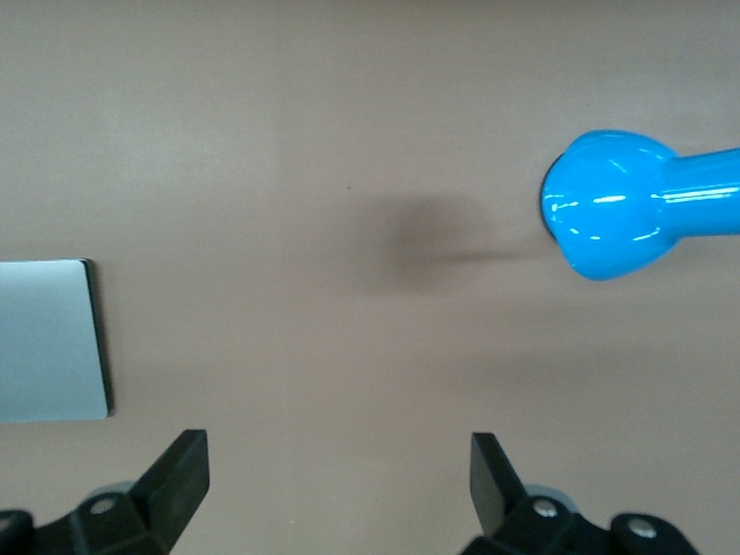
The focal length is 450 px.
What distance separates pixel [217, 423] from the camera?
59.7 centimeters.
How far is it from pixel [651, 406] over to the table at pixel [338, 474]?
43.9 centimeters.
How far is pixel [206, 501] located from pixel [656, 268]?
68.1 centimeters.
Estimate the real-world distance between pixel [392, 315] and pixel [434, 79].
29.4 centimeters.
